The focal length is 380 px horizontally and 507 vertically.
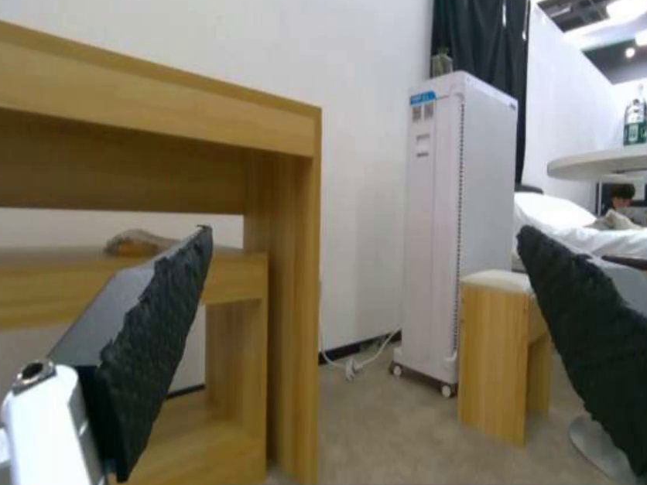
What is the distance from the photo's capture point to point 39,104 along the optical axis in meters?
0.63

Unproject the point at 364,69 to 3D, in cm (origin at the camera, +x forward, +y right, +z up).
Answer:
(210.8, 23.7, 73.6)

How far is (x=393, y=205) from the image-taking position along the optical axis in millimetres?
2287

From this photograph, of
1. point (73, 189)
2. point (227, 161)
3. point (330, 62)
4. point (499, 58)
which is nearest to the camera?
point (73, 189)

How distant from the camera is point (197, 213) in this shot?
1151 mm

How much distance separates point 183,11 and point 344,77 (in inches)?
33.40

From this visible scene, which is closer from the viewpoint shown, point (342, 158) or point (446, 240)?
point (446, 240)

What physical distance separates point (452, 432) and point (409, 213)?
693 millimetres

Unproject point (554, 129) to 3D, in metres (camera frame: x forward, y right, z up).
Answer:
(3.685, 2.343, 0.860)

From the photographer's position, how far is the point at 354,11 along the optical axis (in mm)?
2049

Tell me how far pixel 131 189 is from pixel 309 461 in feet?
2.41

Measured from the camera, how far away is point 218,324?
1.22m

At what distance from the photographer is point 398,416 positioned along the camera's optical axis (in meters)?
1.39

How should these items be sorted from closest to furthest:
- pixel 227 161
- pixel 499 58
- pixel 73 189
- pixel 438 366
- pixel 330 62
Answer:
pixel 73 189 → pixel 227 161 → pixel 438 366 → pixel 330 62 → pixel 499 58

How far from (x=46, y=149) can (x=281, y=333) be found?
26.34 inches

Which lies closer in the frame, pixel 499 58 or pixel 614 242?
pixel 614 242

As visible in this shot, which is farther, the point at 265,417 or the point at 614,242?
the point at 614,242

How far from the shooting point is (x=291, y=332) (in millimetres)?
1050

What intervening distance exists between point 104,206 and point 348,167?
1291 mm

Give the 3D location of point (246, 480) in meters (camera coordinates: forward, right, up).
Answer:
(1.021, -0.207, -0.483)

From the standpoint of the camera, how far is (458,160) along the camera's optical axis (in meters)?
1.44

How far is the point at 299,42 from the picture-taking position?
1820 millimetres

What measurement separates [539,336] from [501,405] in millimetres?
229
